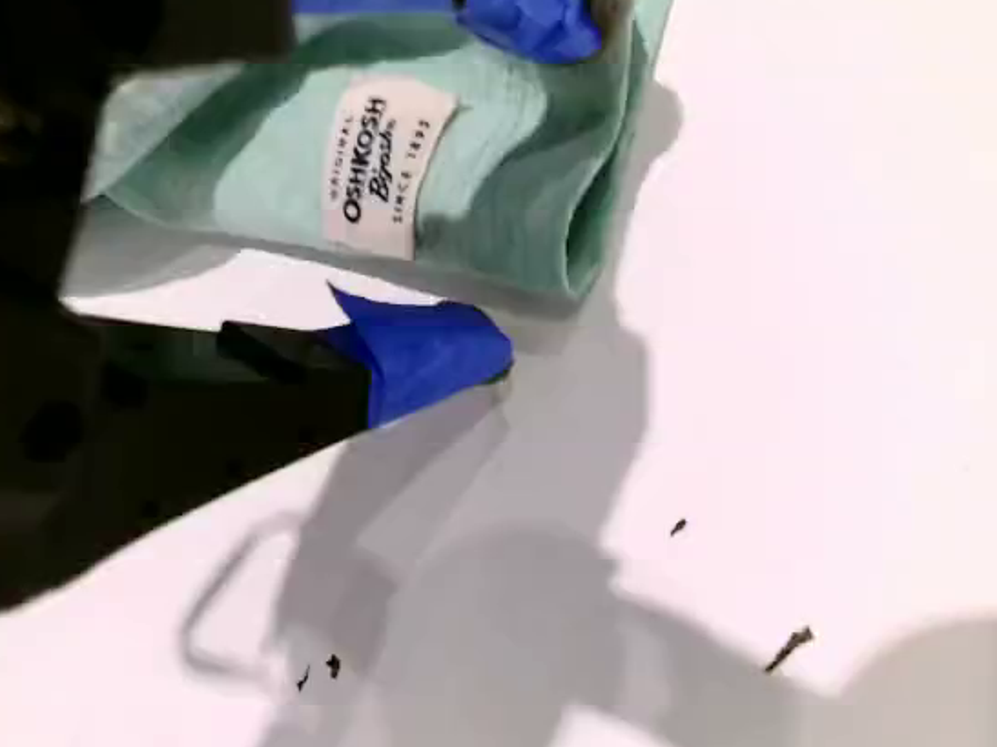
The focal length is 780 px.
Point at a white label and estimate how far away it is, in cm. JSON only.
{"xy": [392, 119], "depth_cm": 10.9}
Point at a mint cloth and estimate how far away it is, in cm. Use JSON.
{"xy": [518, 194], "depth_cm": 10.3}
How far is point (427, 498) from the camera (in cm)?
12.2
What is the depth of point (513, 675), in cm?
11.0
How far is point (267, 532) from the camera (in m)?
0.137
